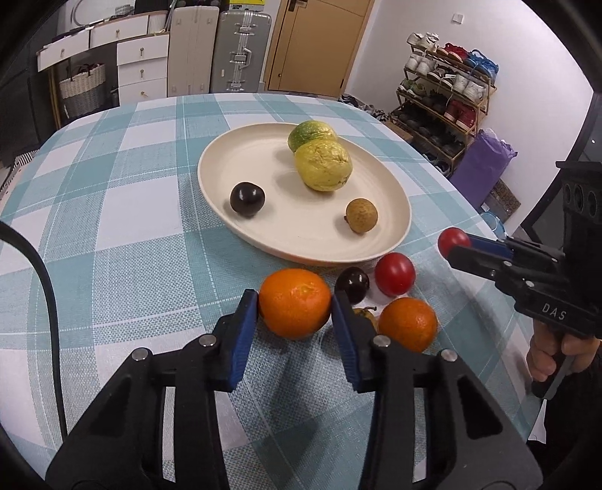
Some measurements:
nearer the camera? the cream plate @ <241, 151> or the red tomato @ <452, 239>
The red tomato
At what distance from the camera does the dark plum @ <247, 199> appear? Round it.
About 0.16 m
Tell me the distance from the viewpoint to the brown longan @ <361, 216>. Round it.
About 0.18 m
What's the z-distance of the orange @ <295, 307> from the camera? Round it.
About 0.11 m
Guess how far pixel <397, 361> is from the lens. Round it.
About 0.07 m
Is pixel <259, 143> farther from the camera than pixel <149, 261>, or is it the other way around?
Pixel <259, 143>
